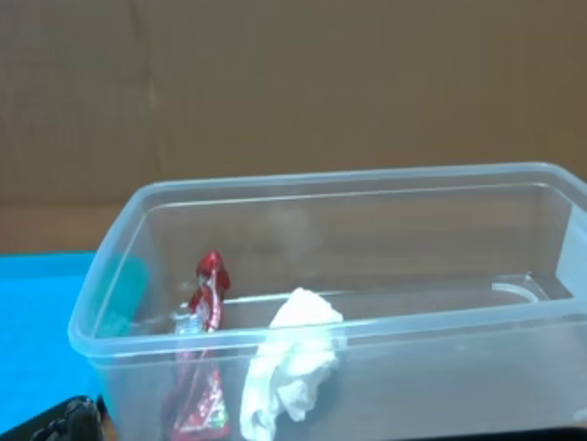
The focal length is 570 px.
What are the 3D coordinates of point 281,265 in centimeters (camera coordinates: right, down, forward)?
(-0.8, 3.5, 45.4)

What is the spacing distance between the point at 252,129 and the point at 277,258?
210mm

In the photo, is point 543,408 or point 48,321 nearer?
point 543,408

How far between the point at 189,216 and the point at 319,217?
95 millimetres

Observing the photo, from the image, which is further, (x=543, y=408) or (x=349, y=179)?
(x=349, y=179)

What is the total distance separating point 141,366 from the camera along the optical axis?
277 millimetres

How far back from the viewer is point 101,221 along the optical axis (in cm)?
61.4

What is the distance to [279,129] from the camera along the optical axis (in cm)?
61.5

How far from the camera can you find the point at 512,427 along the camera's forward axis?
319 mm

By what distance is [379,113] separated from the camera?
60.1cm

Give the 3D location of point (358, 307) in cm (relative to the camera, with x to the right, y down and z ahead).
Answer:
(5.2, 6.8, 44.6)

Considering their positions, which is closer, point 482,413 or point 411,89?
point 482,413

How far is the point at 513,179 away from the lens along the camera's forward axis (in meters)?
0.427

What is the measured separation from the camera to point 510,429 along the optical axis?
32.0cm

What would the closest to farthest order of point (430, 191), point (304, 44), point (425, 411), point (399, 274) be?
1. point (425, 411)
2. point (430, 191)
3. point (399, 274)
4. point (304, 44)

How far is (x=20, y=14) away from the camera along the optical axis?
1.887 feet

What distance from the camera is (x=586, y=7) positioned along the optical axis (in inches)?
21.37

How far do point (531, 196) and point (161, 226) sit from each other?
0.920 feet

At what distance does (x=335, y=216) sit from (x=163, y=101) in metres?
0.263

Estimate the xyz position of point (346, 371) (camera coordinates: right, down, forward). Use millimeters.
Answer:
(27, 75, 285)

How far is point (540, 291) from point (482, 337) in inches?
7.60

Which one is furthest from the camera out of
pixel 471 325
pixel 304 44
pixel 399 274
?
pixel 304 44

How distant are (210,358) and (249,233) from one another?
0.173m
